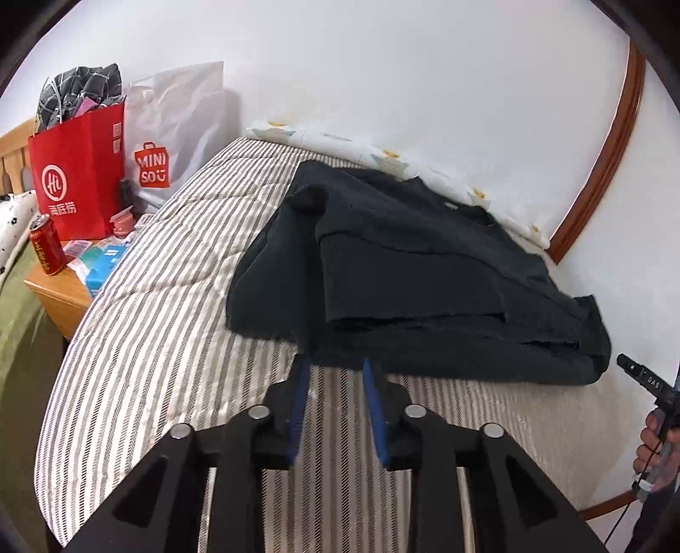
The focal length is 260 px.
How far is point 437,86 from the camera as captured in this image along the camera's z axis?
390 mm

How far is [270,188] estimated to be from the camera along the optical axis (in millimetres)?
318

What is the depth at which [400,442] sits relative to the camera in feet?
0.222

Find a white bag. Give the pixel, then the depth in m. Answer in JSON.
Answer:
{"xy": [169, 136], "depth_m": 0.334}

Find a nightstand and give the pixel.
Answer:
[55,293]

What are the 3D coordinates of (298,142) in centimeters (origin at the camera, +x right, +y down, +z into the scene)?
(-7.5, -29.5, 44.2)

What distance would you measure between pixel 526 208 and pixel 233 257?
772 millimetres

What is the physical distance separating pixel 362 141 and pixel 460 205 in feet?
0.801

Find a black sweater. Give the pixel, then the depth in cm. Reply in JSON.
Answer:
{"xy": [417, 272], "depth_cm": 17.5}

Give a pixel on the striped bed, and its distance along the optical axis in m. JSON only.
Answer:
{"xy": [161, 323], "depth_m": 0.153}

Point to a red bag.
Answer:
(72, 182)

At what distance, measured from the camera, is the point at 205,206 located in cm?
25.5

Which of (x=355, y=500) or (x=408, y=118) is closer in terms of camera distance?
(x=355, y=500)

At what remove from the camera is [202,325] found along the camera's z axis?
0.163 m

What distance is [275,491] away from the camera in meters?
0.108

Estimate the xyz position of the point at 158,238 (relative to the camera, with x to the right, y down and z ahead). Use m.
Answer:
(-0.169, -0.053, 0.202)

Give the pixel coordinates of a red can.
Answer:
(46,249)

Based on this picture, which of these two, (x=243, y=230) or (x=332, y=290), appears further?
(x=243, y=230)

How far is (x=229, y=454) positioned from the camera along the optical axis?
5.6 centimetres

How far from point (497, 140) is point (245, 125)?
1.917ft

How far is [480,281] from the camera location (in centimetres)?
19.0

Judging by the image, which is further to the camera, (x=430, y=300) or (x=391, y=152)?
(x=391, y=152)

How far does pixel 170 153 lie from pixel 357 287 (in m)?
0.458
